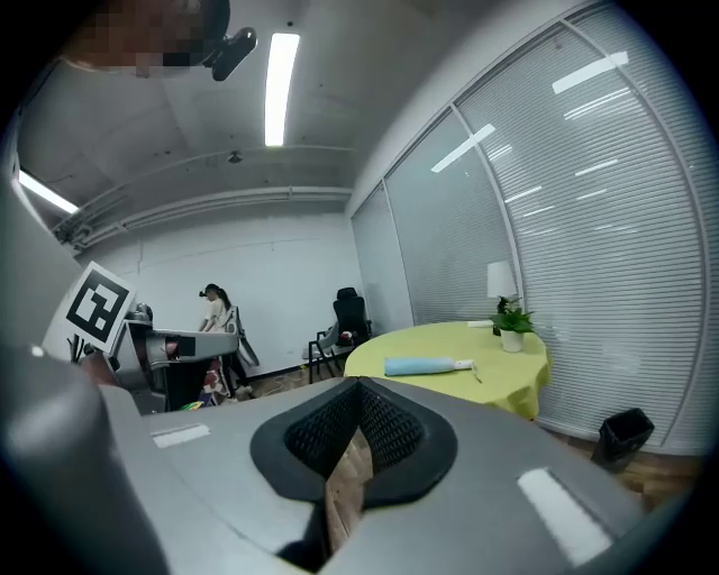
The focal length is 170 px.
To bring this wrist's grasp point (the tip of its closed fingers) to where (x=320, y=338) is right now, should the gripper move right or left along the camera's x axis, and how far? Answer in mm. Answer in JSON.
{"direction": "left", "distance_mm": 568}

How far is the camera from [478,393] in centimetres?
39.0

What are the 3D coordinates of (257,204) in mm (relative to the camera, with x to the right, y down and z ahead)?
(-1767, -1459, 2506)

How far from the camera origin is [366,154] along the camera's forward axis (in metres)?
2.018

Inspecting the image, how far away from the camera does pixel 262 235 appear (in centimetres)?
251.0

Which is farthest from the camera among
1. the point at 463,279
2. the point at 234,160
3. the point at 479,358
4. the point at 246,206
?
the point at 246,206

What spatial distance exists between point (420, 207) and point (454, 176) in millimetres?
422

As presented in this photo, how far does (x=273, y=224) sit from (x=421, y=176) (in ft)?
7.809

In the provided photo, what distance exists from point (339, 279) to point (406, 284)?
4.582 feet

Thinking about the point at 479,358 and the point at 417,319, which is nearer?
the point at 479,358

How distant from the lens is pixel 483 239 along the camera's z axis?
985 millimetres

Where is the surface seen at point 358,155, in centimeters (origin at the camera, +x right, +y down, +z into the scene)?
(-1.5, -204.6, 220.6)

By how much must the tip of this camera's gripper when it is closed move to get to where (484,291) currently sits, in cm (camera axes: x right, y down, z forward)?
(88.5, -3.6, 93.2)

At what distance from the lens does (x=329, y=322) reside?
2.818 meters

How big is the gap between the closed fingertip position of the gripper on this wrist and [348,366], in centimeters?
78.1

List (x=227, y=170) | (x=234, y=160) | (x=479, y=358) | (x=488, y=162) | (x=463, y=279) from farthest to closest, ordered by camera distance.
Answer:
(x=227, y=170)
(x=234, y=160)
(x=463, y=279)
(x=488, y=162)
(x=479, y=358)

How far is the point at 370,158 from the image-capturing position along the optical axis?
197.7 centimetres

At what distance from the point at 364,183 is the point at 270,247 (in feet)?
5.839

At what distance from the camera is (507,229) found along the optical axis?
2.680 ft

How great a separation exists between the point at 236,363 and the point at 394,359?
7.537 feet

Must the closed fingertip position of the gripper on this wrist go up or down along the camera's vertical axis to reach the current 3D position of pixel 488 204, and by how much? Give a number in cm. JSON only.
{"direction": "up", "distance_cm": 61.0}

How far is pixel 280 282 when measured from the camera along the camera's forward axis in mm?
2570

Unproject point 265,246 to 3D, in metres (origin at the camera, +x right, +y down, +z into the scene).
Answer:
(-1.535, -0.694, 2.518)

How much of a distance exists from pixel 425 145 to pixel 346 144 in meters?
1.892

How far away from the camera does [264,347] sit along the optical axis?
2.387 meters

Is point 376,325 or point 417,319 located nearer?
point 417,319

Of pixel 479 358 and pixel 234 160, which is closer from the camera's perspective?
pixel 479 358
